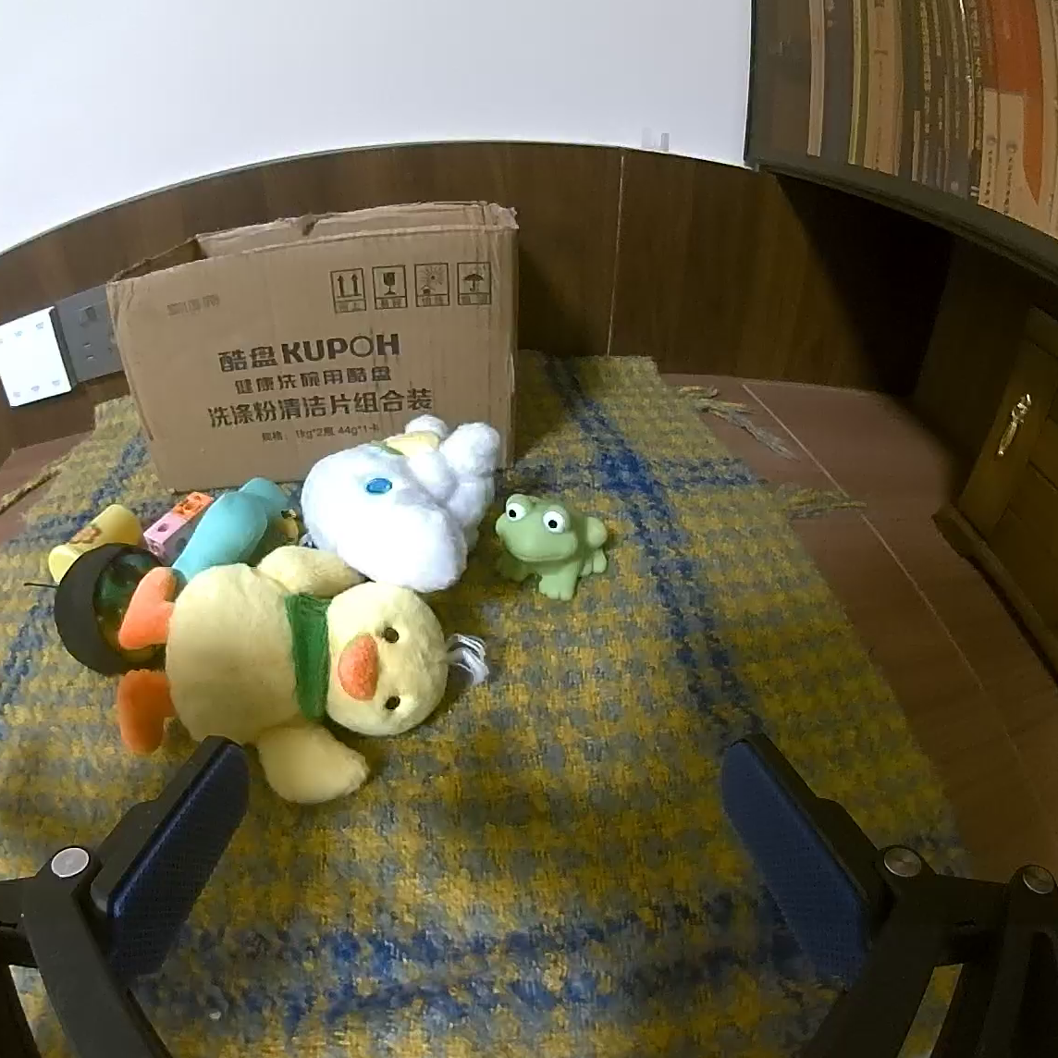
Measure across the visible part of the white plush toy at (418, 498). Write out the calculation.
Actual span ≈ 8.3 cm
Edge pixels: (311, 469), (483, 516)
Span in pixels = sqrt((483 - 311)^2 + (516 - 469)^2) = 178 px
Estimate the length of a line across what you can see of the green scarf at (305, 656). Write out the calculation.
Actual span ≈ 4.5 cm
Edge pixels: (305, 718), (307, 594)
Span in pixels = sqrt((307 - 305)^2 + (718 - 594)^2) = 124 px
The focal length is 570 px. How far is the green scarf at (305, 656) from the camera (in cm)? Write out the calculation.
Distance from the camera = focal length * actual span / span in pixels = 570 * 4.5 / 124 = 20.7 cm
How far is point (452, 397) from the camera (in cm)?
30.7
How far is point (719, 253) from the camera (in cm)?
41.2
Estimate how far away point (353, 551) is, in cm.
22.1
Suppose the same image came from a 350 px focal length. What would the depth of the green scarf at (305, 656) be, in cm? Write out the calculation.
Distance from the camera = focal length * actual span / span in pixels = 350 * 4.5 / 124 = 12.7 cm
